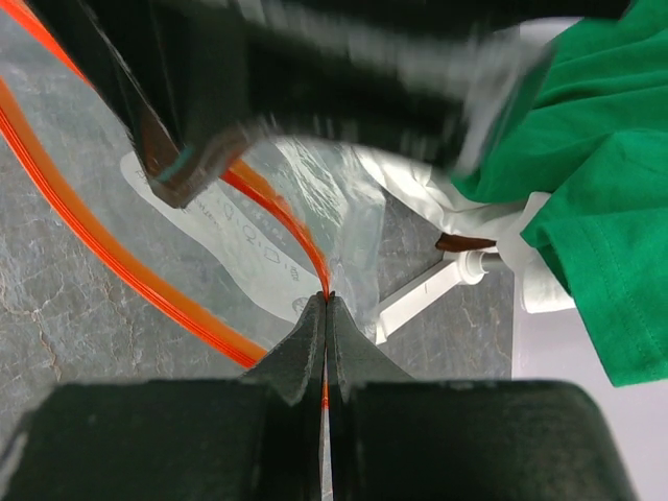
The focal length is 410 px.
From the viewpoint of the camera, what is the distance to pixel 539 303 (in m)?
0.275

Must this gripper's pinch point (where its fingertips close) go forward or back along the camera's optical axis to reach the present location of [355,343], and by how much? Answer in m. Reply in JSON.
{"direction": "back", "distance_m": 0.049}

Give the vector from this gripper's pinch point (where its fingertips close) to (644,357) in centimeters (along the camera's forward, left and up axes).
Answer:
(2.1, -13.4, -2.4)

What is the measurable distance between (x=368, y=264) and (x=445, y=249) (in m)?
0.082

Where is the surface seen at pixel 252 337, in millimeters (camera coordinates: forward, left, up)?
(361, 71, -76)

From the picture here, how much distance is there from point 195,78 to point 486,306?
0.573m

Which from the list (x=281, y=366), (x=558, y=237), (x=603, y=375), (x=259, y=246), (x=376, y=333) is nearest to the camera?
(x=281, y=366)

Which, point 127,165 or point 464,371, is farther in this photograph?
point 464,371

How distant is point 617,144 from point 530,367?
18.78 inches

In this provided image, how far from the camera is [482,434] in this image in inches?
1.24

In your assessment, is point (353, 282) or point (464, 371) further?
point (464, 371)

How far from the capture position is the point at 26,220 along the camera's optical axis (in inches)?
10.42

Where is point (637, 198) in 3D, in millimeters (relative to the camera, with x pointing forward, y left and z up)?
(219, -166, 29)

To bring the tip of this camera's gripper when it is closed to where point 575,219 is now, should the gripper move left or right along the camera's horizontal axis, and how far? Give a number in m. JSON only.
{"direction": "right", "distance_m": 0.122}

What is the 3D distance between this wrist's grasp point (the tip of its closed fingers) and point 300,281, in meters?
0.238

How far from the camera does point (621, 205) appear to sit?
0.733 feet

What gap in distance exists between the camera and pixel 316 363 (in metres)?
0.089

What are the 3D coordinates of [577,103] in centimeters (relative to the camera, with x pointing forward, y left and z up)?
(29.2, -17.8, 10.7)

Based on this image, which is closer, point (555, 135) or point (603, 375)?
point (555, 135)

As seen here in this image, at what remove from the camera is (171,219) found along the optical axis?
1.050 feet

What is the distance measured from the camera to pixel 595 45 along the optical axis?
1.266 ft

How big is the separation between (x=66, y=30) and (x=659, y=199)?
26.2 centimetres

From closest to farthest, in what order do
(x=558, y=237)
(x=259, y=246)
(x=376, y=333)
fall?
(x=558, y=237)
(x=259, y=246)
(x=376, y=333)

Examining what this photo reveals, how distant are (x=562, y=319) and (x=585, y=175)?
1.380ft

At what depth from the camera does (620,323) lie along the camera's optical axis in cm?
17.9

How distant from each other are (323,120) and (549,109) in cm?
32.3

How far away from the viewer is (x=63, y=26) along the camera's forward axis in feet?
0.296
